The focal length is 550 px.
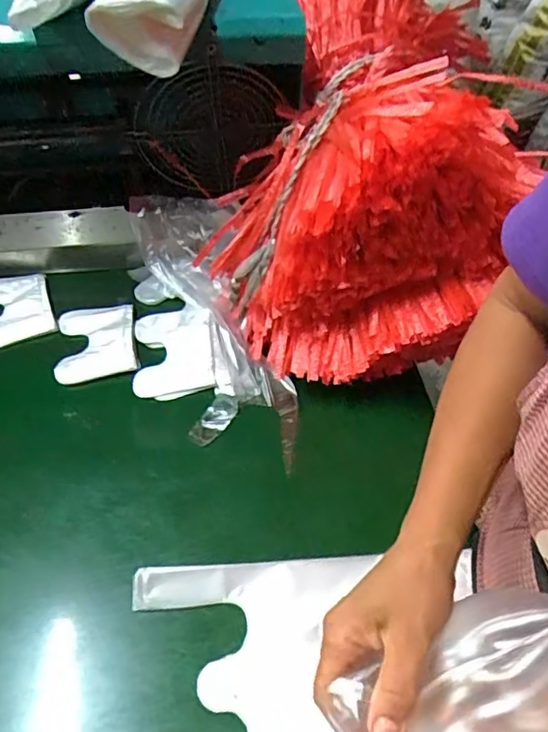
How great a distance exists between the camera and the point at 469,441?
0.369 meters

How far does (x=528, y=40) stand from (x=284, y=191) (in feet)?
4.995

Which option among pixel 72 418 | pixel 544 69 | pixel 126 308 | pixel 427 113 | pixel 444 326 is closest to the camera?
pixel 427 113

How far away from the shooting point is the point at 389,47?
2.076ft

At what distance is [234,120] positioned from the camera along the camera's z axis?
63.2 centimetres

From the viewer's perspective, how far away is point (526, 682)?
0.289m

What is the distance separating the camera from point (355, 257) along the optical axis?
1.722ft

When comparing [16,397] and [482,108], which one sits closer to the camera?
[482,108]

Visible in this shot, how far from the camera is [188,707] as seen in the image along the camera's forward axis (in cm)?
46.6

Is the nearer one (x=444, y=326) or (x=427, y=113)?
(x=427, y=113)

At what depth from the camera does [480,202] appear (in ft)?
1.615

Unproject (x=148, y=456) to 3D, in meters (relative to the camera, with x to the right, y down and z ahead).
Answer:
(-0.139, 0.099, 0.609)

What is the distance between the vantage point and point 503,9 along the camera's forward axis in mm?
1672

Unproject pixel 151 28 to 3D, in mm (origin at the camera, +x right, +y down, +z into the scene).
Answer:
(-115, -318, 499)

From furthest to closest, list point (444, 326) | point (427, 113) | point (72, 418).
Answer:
point (72, 418), point (444, 326), point (427, 113)

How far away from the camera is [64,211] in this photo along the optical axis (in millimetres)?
732

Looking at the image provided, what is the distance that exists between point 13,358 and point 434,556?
0.553 metres

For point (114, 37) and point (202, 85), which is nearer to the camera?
point (114, 37)

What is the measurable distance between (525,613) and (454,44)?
0.768m

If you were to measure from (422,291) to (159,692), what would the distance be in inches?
17.05

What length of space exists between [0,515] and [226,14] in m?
0.577

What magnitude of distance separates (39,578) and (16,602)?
26 mm

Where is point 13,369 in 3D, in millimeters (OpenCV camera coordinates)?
(-315, 4, 663)
